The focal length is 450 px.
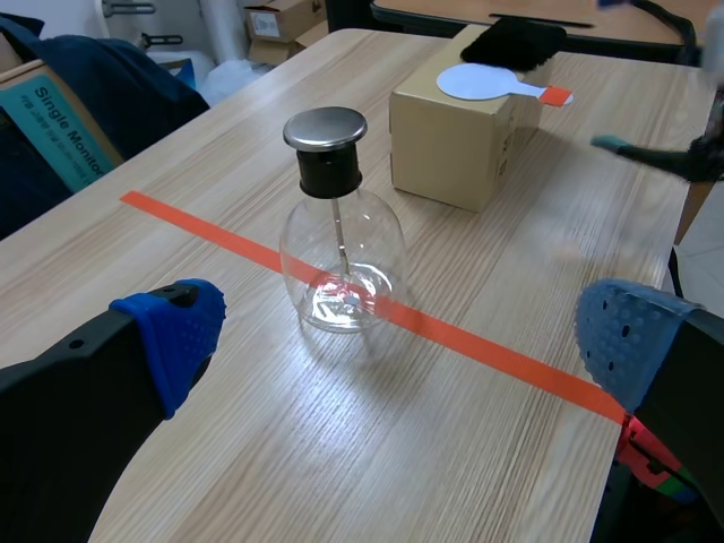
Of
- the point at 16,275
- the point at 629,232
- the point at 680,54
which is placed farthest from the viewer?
the point at 680,54

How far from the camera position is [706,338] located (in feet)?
0.241

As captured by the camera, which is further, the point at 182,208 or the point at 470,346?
the point at 182,208

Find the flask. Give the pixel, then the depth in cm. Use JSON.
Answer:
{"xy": [341, 273], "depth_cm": 30.6}

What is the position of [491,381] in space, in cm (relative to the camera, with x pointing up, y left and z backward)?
(-7.0, -8.7, -30.7)

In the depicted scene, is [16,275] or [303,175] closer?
[303,175]

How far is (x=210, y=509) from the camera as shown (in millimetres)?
269

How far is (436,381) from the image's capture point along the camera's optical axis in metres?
0.311

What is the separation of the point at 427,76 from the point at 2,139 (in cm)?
47.7

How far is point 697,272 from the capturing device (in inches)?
48.20

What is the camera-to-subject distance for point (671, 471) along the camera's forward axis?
0.261 meters

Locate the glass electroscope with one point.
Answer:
(341, 242)

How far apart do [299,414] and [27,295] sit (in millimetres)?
303

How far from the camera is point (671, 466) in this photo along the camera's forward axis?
0.852ft

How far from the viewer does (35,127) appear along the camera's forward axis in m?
0.528

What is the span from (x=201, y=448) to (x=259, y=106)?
1.565 ft

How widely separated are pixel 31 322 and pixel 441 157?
1.298ft

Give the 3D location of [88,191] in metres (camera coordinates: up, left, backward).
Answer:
(0.106, 0.329, -0.523)

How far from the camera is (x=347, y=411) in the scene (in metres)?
0.303

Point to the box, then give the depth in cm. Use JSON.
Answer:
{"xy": [447, 140], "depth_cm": 39.0}
